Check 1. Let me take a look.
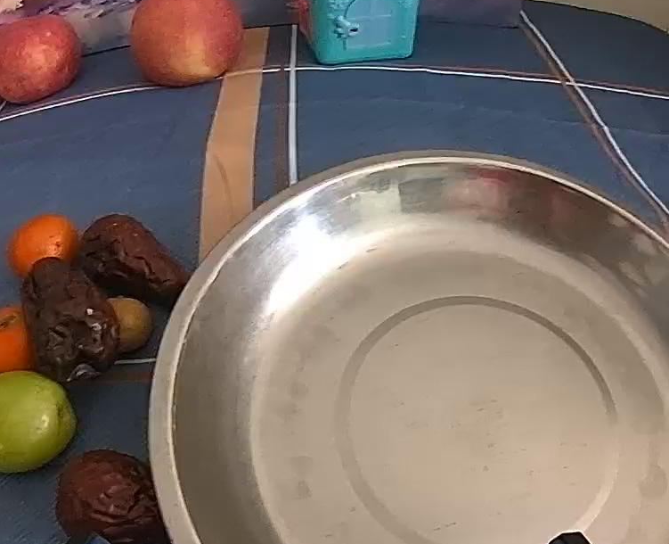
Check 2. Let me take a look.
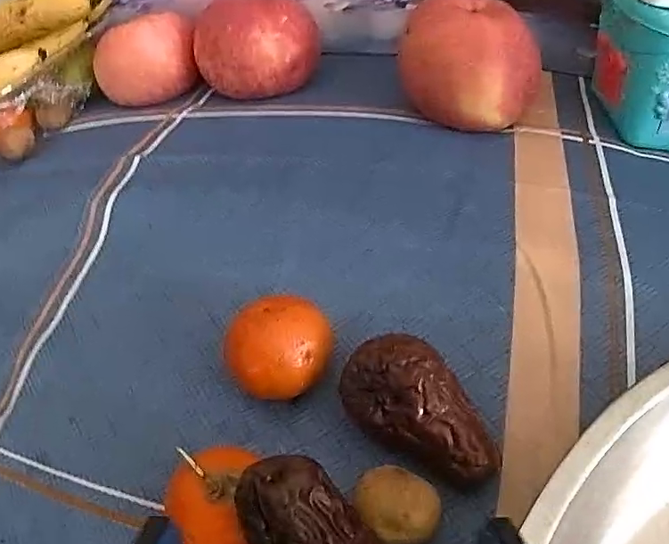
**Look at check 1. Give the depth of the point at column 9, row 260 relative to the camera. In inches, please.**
9.1 inches.

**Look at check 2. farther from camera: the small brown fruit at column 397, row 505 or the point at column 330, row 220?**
The point at column 330, row 220.

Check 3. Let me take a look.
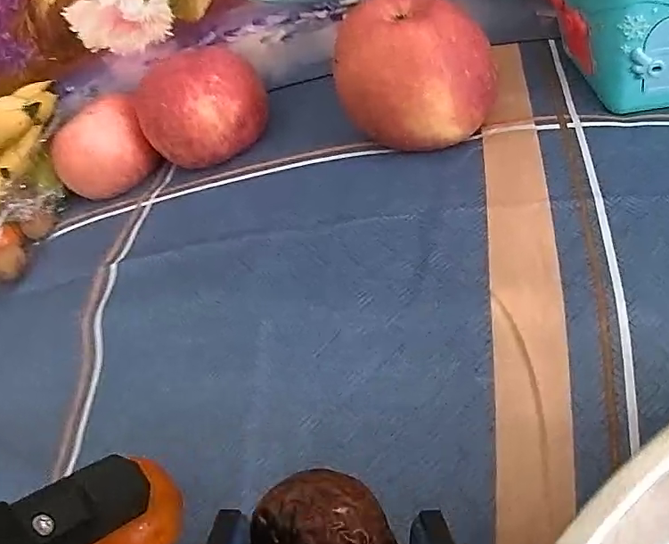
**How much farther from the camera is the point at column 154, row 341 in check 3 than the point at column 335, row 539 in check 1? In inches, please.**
3.1 inches.

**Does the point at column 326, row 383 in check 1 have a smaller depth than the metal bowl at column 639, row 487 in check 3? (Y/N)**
N.

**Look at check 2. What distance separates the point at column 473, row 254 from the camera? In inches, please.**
8.3 inches.

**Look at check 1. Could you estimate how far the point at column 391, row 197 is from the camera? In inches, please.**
9.5 inches.

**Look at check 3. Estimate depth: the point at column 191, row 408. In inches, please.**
8.4 inches.

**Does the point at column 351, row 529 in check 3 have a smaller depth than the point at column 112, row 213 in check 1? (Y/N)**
Y.

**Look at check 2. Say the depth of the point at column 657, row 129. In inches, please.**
10.0 inches.

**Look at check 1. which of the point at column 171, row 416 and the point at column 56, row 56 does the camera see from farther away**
The point at column 56, row 56.

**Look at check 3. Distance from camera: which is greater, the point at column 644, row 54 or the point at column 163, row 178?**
The point at column 163, row 178.

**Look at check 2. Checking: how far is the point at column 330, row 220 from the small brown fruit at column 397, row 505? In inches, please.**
5.1 inches.

